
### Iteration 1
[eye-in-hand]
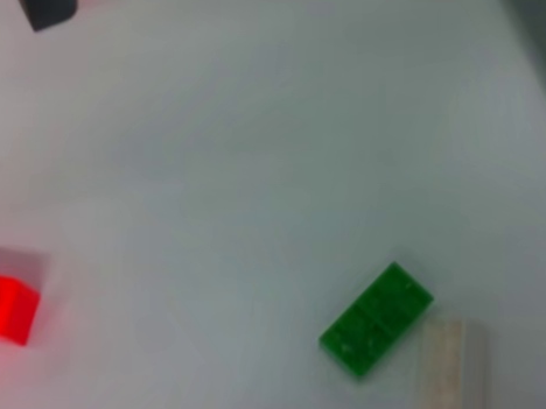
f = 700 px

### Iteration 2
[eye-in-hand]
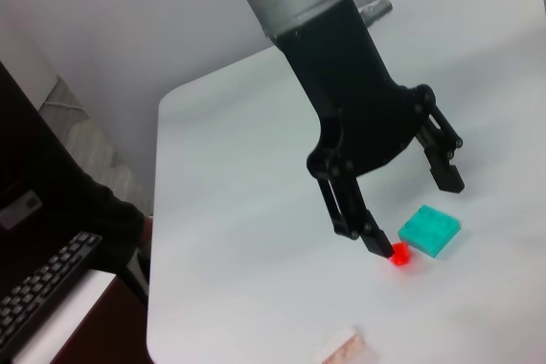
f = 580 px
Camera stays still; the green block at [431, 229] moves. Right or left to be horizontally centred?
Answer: left
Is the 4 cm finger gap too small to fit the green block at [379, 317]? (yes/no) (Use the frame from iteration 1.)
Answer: no
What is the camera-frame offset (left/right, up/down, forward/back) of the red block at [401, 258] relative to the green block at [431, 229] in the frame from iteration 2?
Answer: 2.3 cm left, 1.9 cm down and 0.7 cm back
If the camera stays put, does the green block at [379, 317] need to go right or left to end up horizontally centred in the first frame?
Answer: left
